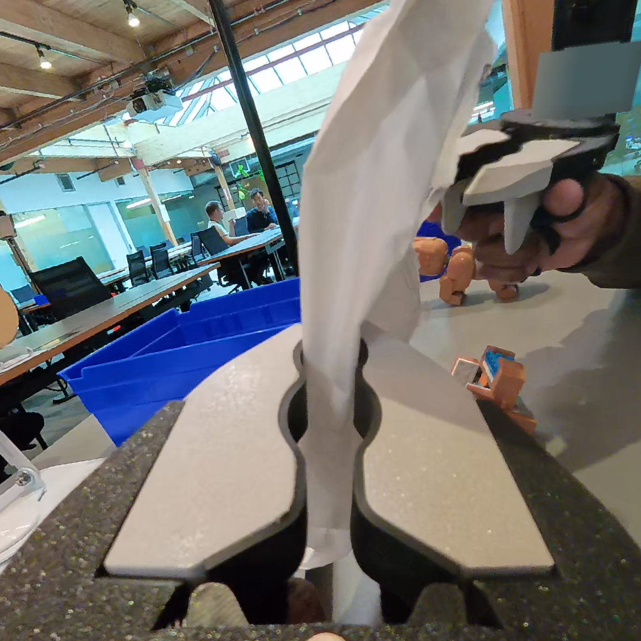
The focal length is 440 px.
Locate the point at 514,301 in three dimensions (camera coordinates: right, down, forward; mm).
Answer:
(246, -22, 560)

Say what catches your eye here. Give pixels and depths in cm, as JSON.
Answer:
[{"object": "crumpled white paper bag", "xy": [374, 175], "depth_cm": 9.2}, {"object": "blue bin", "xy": [174, 358], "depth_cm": 40.7}, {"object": "small brown lego build", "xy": [496, 375], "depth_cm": 28.2}]

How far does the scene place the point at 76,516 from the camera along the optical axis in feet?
0.227

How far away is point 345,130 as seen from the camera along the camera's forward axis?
9.0 centimetres

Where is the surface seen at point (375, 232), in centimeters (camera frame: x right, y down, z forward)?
(1.2, -1.8, 9.5)

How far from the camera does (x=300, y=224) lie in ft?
0.309

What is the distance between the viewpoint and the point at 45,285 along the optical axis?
119.00 inches

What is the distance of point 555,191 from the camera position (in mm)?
280

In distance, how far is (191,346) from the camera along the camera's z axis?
1.298 feet

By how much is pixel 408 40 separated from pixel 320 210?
0.034 meters

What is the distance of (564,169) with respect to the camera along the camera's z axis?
263mm

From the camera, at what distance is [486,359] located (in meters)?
0.306
